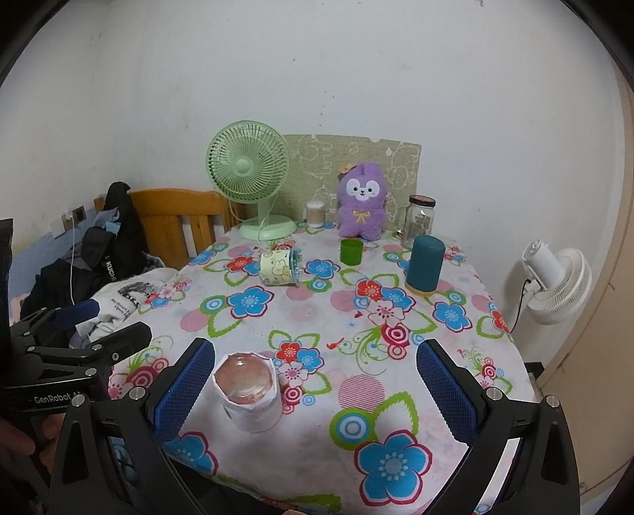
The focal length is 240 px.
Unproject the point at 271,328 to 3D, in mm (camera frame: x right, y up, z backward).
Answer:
(-67, -89, -369)

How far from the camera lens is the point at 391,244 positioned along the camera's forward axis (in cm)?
64.7

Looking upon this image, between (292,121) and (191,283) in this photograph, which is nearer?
(191,283)

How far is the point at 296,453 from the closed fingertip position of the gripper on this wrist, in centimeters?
17.0

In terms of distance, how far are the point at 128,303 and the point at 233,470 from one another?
53.2cm

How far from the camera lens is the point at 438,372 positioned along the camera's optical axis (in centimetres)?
8.5

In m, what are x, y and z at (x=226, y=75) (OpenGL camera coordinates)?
(-0.292, 0.646, -0.572)

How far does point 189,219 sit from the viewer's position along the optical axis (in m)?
0.836

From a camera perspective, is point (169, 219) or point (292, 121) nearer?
point (292, 121)

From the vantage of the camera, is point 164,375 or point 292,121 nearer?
point 164,375

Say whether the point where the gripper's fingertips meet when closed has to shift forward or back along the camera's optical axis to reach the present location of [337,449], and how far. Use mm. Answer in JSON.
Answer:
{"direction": "forward", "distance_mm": 76}

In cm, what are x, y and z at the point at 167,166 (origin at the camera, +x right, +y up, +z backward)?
(-58.0, 41.3, -76.7)

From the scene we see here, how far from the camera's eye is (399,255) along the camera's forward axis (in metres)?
0.589

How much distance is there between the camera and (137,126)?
69.0cm

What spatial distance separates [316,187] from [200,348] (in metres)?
0.702

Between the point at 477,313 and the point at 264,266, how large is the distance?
41.8 centimetres

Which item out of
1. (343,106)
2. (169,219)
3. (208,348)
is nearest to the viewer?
(208,348)

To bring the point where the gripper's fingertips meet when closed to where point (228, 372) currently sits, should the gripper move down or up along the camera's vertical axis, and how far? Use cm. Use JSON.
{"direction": "down", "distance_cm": 6.0}

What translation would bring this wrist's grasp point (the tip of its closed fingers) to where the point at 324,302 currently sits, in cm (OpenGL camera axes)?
(1.6, -1.8, -29.7)

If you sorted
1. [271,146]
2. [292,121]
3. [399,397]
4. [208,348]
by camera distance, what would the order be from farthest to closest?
[292,121] → [271,146] → [399,397] → [208,348]

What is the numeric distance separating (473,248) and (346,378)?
2.242ft

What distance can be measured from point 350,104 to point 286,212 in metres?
0.403

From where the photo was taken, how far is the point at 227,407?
0.636 ft

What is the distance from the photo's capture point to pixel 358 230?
2.145 feet

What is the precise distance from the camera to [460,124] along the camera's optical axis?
0.531 metres

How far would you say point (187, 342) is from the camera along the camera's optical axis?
0.330 metres

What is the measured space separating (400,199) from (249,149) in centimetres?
45.9
